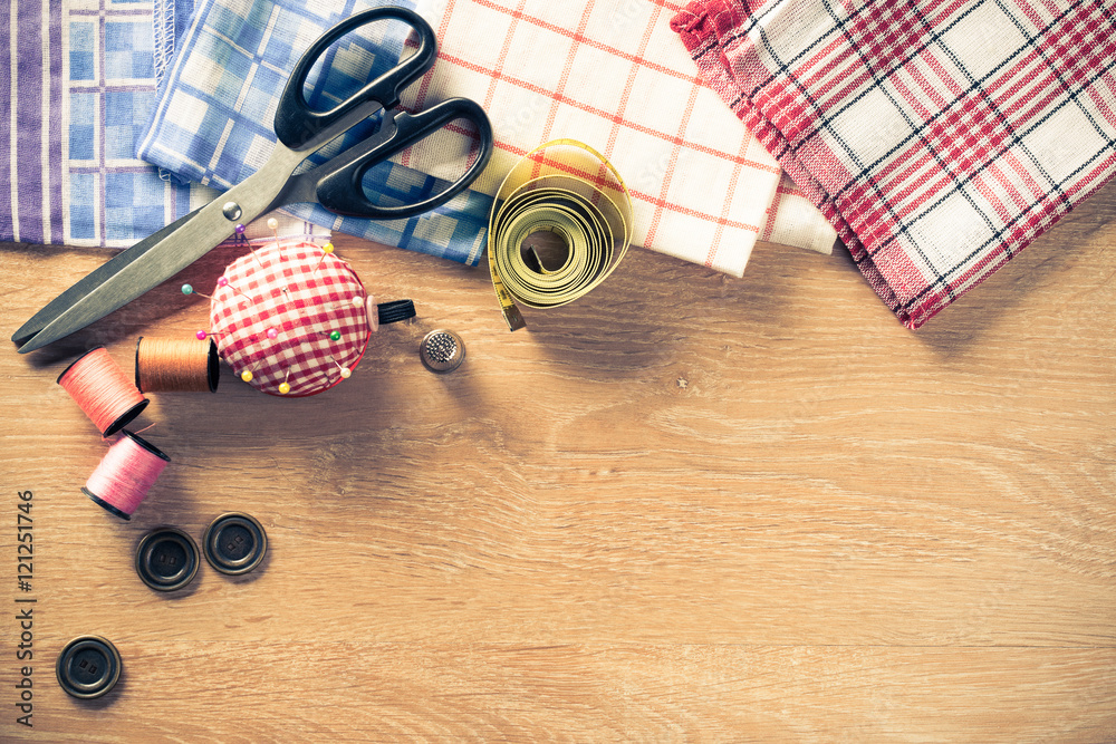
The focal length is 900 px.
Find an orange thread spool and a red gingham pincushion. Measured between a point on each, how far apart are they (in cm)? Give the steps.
Orange thread spool: at (103, 390), depth ≈ 35.7 cm
Red gingham pincushion: at (291, 318), depth ≈ 34.1 cm
Gap across the image ≈ 8.4 cm
Depth gap = 35.7 - 34.1 = 1.6 cm
Distance = √(gap across the image² + depth gap²) = √(8.4² + 1.6²) = 8.6 cm
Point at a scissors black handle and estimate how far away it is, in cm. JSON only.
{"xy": [391, 143], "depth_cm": 35.0}
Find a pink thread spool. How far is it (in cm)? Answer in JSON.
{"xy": [125, 475], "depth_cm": 35.9}
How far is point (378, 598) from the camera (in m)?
0.388
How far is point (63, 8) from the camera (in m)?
0.376
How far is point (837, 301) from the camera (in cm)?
39.2
